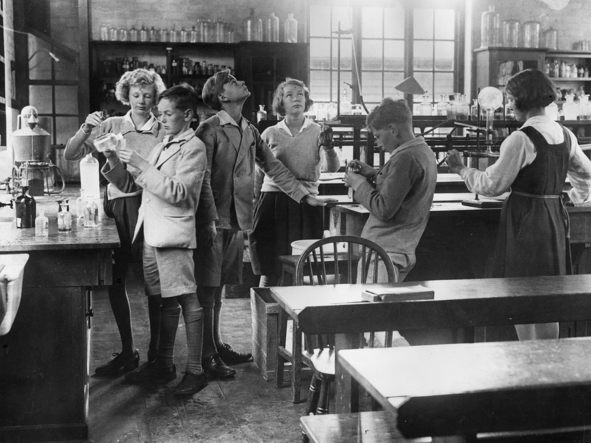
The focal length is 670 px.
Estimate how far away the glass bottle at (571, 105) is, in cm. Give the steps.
Edges: (570, 94), (570, 120)
Real size ≈ 26.6 cm
Apparent size = 120 - 94 = 26 px
Depth = focal length · real size / apparent size = 670 · 26.6 / 26 = 685.5 cm
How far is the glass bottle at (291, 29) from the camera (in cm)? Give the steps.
Edges: (290, 13), (290, 42)
Real size ≈ 38.6 cm
Apparent size = 42 - 13 = 29 px
Depth = focal length · real size / apparent size = 670 · 38.6 / 29 = 891.8 cm
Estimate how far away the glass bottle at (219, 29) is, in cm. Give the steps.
Edges: (219, 18), (219, 42)
Real size ≈ 30.7 cm
Apparent size = 42 - 18 = 24 px
Depth = focal length · real size / apparent size = 670 · 30.7 / 24 = 857.0 cm
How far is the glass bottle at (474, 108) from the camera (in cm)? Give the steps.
Edges: (474, 99), (473, 120)
Real size ≈ 18.8 cm
Apparent size = √((474 - 473)² + (120 - 99)²) = 21 px
Depth = focal length · real size / apparent size = 670 · 18.8 / 21 = 599.8 cm
